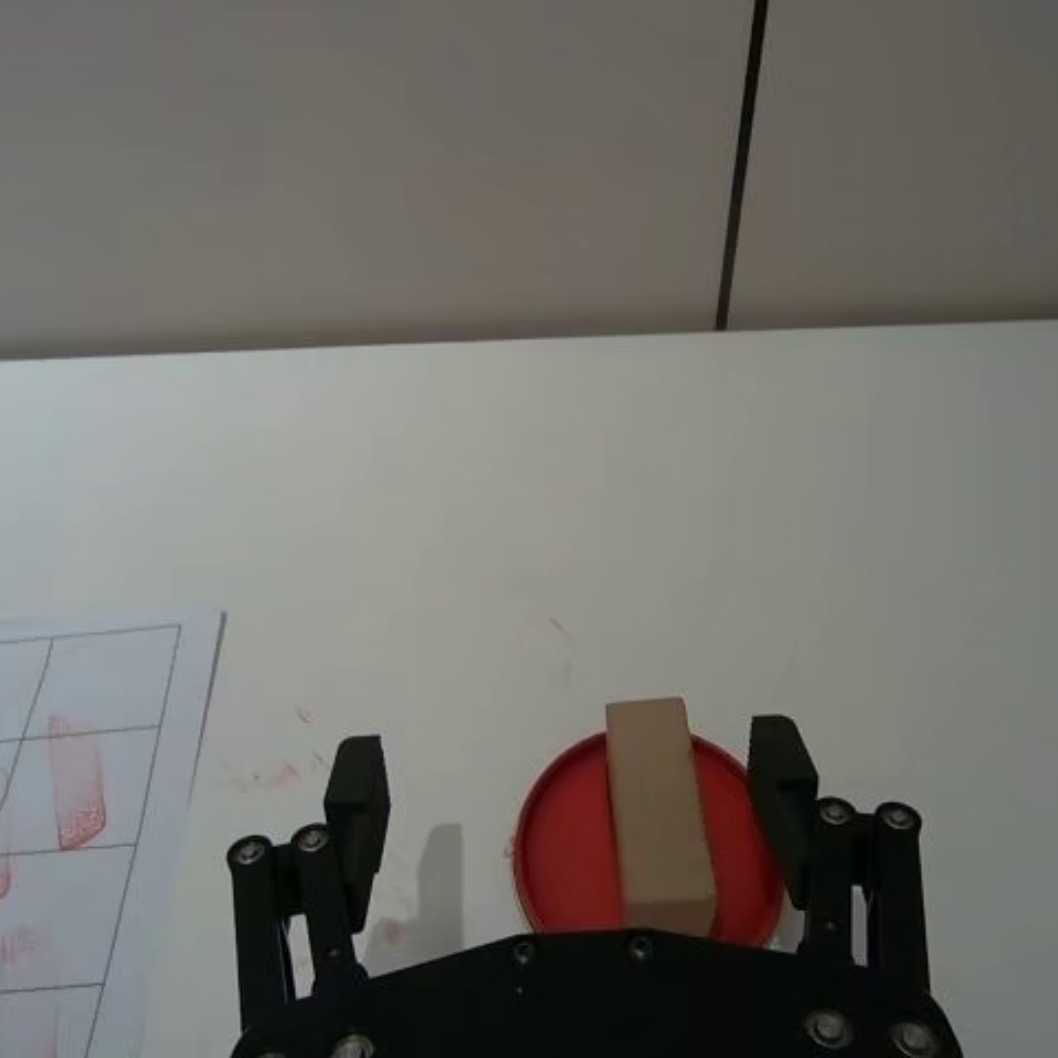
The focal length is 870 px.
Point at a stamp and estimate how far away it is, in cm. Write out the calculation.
Location: (653, 812)
Edges: (615, 824), (701, 814)
Apparent size = √((701 − 615)² + (824 − 814)²) = 87 px
Physical size ≈ 1.9 cm
Depth = focal length × physical size ÷ apparent size = 870 × 1.9 ÷ 87 = 19.0 cm
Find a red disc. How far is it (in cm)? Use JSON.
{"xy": [560, 856], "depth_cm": 21.5}
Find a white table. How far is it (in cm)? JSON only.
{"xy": [988, 530], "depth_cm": 28.0}
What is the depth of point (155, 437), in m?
0.32
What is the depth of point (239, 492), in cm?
29.8
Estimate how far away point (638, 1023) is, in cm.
10.0
